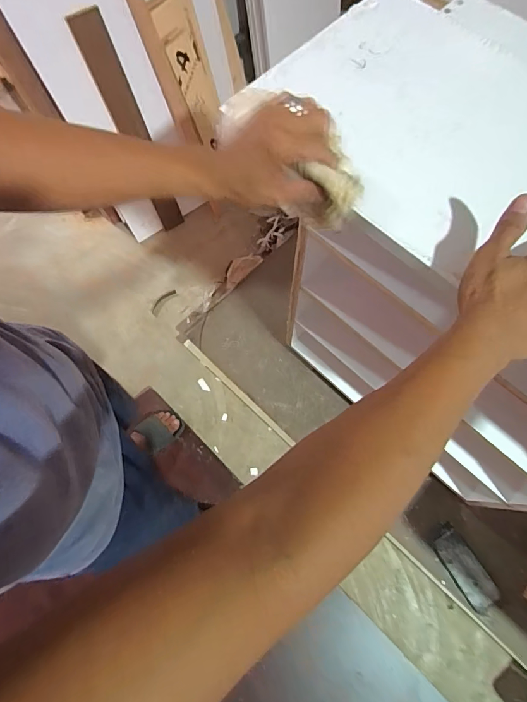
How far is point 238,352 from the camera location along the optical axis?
1369mm

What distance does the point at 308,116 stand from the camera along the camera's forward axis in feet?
1.18

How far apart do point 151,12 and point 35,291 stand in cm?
104.5

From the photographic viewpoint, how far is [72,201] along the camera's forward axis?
1.210ft

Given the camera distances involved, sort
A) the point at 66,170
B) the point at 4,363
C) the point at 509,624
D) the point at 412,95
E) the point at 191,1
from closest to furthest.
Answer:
the point at 4,363 → the point at 66,170 → the point at 412,95 → the point at 509,624 → the point at 191,1

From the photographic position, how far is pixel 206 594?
0.18m

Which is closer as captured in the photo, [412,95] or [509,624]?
[412,95]

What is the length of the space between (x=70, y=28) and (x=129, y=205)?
2.013ft

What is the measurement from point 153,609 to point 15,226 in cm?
191.4

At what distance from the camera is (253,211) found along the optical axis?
1655 mm

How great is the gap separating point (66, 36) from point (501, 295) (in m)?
1.32

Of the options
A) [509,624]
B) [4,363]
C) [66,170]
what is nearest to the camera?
[4,363]

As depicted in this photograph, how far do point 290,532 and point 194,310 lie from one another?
1369mm

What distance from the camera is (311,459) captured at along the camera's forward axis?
24.9cm

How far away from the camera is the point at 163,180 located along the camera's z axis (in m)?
0.38

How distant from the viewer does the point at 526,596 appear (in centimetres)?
110.6

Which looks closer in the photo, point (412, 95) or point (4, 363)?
point (4, 363)

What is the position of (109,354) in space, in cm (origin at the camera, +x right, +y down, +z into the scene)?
(-57.9, 1.3, 147.4)

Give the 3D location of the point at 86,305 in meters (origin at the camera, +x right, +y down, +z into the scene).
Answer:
(-0.701, -0.181, 1.551)

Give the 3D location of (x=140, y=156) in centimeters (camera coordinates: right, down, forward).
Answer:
(-11.5, -18.2, 36.6)

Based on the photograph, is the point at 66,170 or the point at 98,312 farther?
the point at 98,312

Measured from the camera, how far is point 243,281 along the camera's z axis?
1461 mm

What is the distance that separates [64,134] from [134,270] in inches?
51.54
